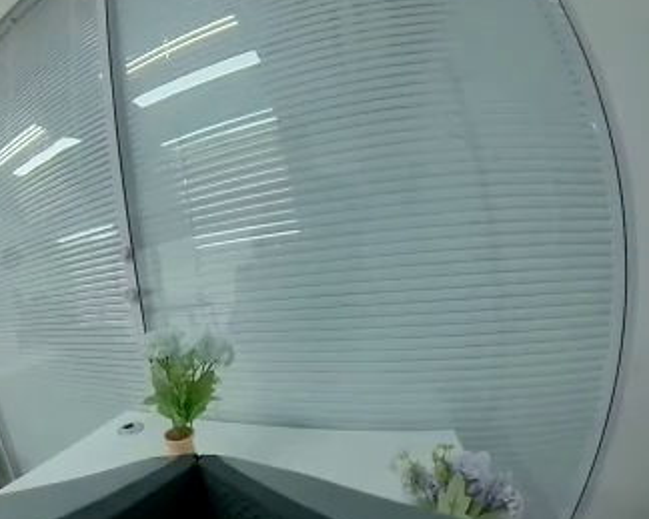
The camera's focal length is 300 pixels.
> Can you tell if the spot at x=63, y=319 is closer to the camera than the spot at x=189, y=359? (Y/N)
N
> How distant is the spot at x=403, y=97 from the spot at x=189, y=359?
~61.5 cm
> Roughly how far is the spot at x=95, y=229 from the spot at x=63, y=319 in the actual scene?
They're about 32.5 cm apart.
